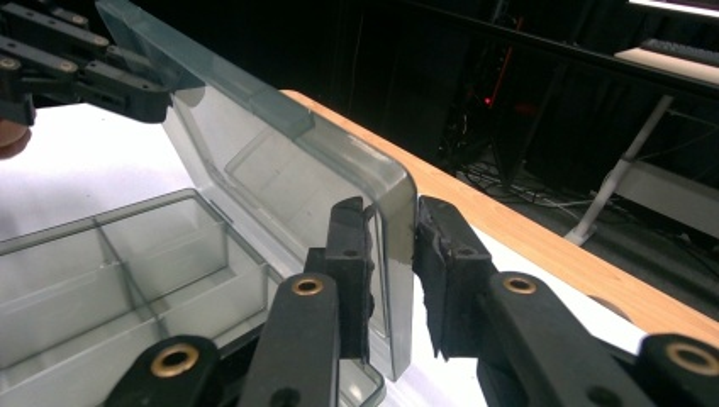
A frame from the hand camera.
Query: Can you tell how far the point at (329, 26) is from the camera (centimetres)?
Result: 129.6 cm
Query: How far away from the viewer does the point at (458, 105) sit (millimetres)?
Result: 1575 mm
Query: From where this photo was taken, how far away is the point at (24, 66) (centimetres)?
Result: 18.0 cm
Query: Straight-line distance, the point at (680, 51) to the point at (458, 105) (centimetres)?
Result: 72.6 cm
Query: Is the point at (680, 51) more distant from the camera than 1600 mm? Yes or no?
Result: no
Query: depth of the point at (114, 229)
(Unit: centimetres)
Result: 23.8 cm
